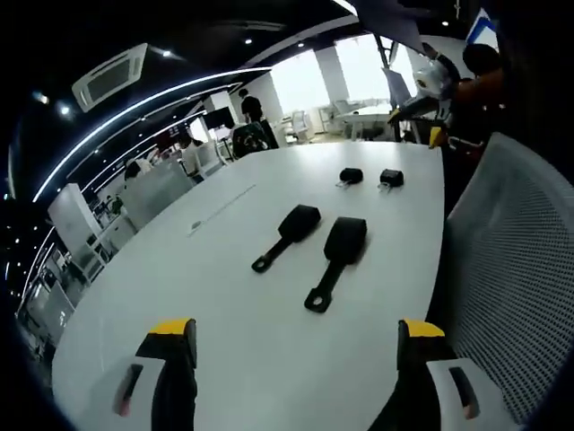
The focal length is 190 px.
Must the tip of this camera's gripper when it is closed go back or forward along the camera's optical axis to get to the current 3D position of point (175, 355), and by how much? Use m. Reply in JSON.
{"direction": "back", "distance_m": 0.059}

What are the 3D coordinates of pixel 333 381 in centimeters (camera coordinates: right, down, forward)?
(3.6, 15.1, 14.0)

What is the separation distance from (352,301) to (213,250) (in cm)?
29.3

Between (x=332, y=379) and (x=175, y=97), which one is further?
(x=175, y=97)

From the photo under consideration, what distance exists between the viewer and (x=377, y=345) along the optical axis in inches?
6.12

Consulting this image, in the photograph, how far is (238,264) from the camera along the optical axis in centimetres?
31.4

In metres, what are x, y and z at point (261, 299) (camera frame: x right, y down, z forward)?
(-0.049, 0.099, 0.246)

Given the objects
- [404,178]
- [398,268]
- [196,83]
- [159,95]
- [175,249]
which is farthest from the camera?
[196,83]

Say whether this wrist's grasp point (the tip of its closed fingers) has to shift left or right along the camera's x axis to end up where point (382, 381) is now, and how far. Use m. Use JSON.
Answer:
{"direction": "right", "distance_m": 0.078}

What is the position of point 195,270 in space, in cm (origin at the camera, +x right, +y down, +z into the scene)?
(-20.1, 8.5, 33.5)

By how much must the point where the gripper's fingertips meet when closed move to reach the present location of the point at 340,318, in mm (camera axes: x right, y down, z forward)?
(46, 43, 78)

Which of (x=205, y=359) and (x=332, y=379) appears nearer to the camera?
(x=332, y=379)

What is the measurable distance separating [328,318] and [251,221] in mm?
276

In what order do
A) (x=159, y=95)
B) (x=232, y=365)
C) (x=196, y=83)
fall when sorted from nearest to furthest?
(x=232, y=365) < (x=159, y=95) < (x=196, y=83)

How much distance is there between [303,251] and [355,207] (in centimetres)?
12.9

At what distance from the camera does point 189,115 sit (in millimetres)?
4134

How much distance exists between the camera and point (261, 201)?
466 mm

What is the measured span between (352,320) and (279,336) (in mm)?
87

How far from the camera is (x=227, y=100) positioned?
4094 mm

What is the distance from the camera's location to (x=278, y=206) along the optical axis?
1.386 feet

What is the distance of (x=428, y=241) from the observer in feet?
0.747

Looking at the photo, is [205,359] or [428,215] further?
[428,215]

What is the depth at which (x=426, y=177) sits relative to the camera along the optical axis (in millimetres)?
341

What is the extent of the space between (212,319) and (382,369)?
234 mm

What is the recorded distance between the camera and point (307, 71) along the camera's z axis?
3.121m

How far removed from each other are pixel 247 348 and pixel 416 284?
0.218 m

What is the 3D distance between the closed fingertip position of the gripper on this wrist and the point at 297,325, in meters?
0.103
